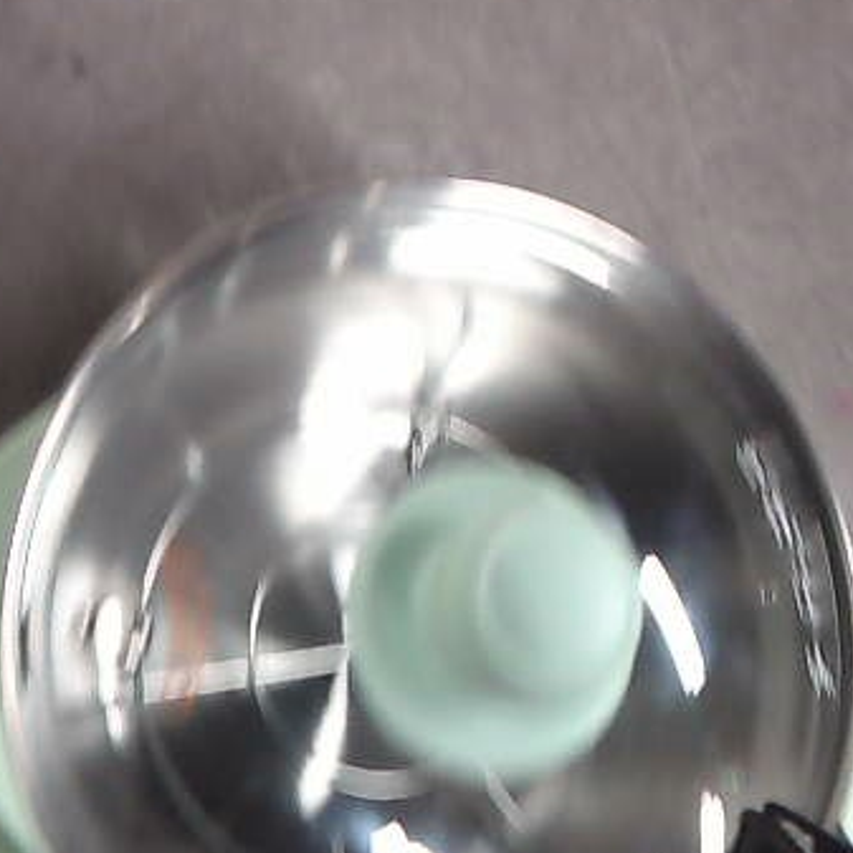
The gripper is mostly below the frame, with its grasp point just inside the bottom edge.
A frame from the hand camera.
> Is the gripper currently to the right of the green lid knob, so that it must move left?
A. No B. Yes
A
> What's the vertical misalignment between the gripper heading and the green lid knob, seen in the wrist cam?
Up by 1.1 centimeters.
> How far ahead of the fingertips, along the gripper's axis, is the green lid knob?
A. 4.5 centimeters B. 2.6 centimeters
A
